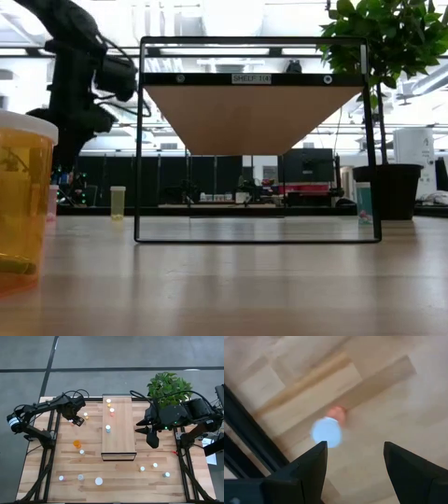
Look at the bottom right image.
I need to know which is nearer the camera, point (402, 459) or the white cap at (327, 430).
Point (402, 459)
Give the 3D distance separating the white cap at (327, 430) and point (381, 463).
11.2 cm
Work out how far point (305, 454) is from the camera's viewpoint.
8.3 cm
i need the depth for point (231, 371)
19.4 cm
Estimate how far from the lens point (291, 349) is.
17.4 cm
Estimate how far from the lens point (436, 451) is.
18.6 cm
